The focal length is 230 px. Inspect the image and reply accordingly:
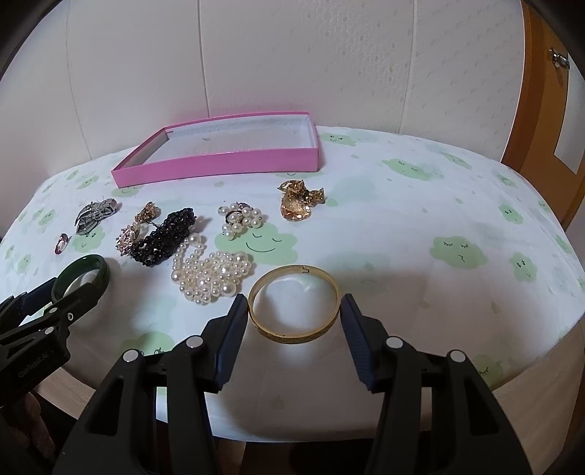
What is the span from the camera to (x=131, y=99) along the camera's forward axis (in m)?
0.31

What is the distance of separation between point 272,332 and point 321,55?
1.387 feet

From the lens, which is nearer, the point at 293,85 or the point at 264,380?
the point at 264,380

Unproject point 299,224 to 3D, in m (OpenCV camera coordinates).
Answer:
(0.006, -0.017, 0.191)

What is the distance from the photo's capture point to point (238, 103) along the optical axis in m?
0.36

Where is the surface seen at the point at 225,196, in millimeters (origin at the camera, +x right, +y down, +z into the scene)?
(-69, -50, 223)

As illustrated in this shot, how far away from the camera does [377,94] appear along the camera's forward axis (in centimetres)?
33.5

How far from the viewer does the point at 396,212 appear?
0.668 ft

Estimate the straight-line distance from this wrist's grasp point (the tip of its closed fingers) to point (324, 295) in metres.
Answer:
0.02

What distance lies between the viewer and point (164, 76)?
11.64 inches

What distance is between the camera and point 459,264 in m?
0.16

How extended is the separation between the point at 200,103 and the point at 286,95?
0.17 m

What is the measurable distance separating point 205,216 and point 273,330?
0.424 feet

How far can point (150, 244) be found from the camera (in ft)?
0.52

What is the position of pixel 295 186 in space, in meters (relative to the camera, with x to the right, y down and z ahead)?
(0.004, -0.055, 0.203)

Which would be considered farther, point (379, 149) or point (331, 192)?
point (379, 149)

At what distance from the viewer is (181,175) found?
25.0cm

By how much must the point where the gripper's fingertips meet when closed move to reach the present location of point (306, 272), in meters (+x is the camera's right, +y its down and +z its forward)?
(0.009, -0.018, 0.024)

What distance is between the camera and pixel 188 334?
0.406 ft

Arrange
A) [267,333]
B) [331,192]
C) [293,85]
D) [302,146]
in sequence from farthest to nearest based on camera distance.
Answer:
[293,85] → [302,146] → [331,192] → [267,333]

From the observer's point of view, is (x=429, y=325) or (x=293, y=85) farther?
(x=293, y=85)

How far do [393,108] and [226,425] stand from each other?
50.8cm

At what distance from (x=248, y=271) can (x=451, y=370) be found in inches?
5.40

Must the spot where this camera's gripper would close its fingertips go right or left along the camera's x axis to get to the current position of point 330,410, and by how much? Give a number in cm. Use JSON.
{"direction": "right", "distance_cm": 1.9}

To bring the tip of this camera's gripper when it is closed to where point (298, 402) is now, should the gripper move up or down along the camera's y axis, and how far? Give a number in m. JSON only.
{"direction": "down", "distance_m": 0.046}

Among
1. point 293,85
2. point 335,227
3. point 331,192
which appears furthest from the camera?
point 293,85

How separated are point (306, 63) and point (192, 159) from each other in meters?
0.27
